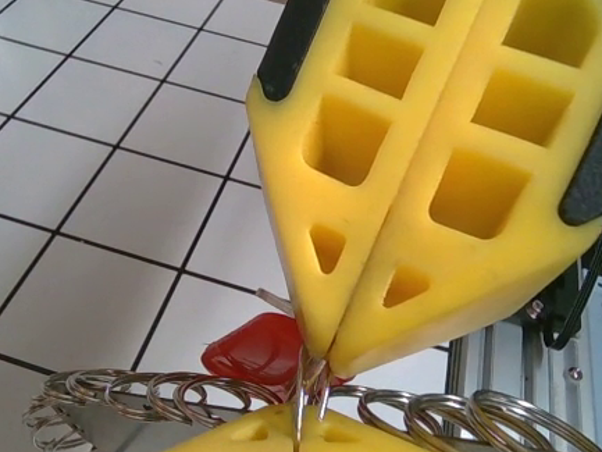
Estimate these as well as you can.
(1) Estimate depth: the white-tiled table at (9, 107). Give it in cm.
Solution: Roughly 47.9 cm
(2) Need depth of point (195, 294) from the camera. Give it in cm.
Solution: Roughly 38.7 cm
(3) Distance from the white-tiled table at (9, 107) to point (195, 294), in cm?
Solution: Roughly 25.7 cm
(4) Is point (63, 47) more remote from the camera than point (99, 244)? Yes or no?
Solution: Yes
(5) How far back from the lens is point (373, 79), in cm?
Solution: Roughly 8.3 cm
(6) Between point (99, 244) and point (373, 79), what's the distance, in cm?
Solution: Roughly 35.9 cm
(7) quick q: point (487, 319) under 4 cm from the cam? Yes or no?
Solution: No
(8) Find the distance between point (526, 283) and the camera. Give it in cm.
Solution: Roughly 7.4 cm
